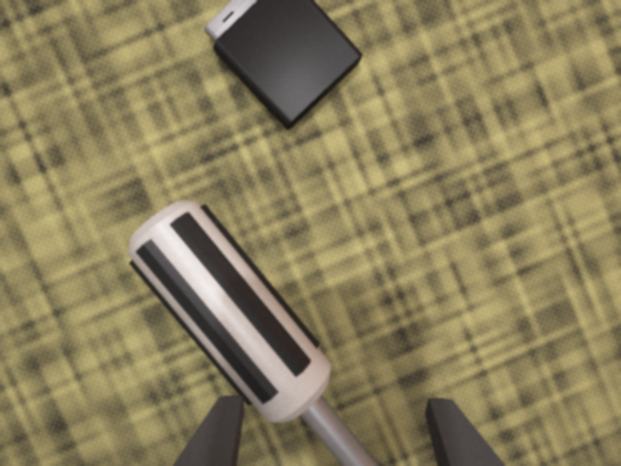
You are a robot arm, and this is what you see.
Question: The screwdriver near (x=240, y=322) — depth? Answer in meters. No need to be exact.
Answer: 0.12 meters

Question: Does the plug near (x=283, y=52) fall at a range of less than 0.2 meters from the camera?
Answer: yes

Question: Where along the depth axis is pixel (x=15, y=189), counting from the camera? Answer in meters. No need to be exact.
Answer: 0.15 meters

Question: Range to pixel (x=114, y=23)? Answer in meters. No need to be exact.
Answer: 0.15 meters

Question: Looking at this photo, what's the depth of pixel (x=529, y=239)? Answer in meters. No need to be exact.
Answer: 0.15 meters

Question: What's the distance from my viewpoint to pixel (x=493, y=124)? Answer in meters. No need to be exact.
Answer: 0.15 meters

